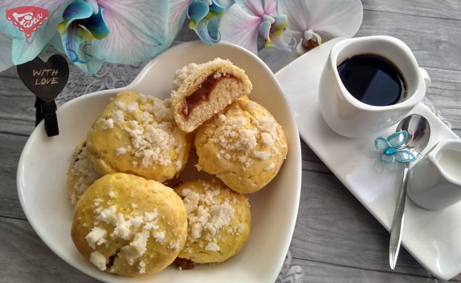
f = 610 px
From this photo, how wide is the pastry bun with streusel @ x=129, y=224? (Unit: inches) Answer: 2.9
From this photo, how wide is the white coffee cup @ x=356, y=110? (Unit: inches) Answer: 2.9
Next, the distance between the blue butterfly spoon handle @ x=419, y=146 and the pastry bun with streusel @ x=129, y=224. (Unit: inches) Answer: 9.3
Measure the blue butterfly spoon handle @ x=419, y=146 for me, longest side. (Unit: inches) Answer: 4.8
Tell me the distance from the viewpoint to the white coffee cup @ x=356, y=110. (Unit: inches) Answer: 17.3
